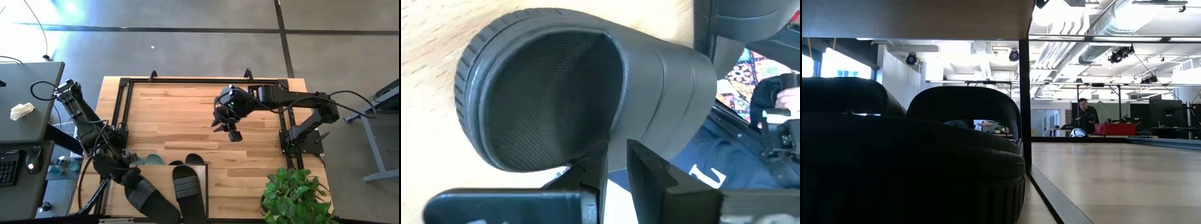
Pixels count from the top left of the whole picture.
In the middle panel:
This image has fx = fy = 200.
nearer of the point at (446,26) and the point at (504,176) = point at (446,26)
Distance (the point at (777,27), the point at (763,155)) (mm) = 429
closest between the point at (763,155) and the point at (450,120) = point at (450,120)
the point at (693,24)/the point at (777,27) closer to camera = point at (777,27)
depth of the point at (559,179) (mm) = 63
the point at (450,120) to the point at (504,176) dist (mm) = 66
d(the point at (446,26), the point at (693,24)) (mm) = 230
